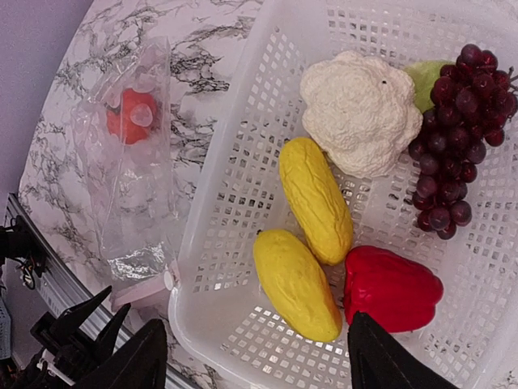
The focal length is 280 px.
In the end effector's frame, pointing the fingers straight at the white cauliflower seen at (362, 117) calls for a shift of 9 cm to the right and 5 cm up.
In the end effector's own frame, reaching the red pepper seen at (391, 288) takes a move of 11 cm to the right, 6 cm down and 7 cm forward.
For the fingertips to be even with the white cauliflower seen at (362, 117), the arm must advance 15 cm.
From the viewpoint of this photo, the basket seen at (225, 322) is 24 cm away.
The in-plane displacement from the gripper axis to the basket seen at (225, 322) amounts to 3 cm to the left and 13 cm down.
